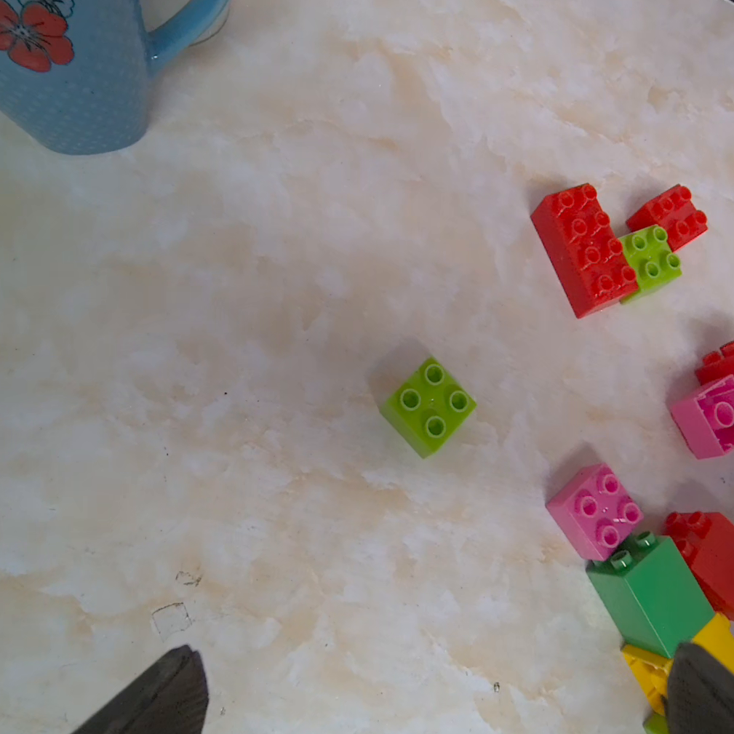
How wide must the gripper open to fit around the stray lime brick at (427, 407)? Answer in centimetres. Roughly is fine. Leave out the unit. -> 3
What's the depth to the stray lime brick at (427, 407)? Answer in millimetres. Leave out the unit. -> 223
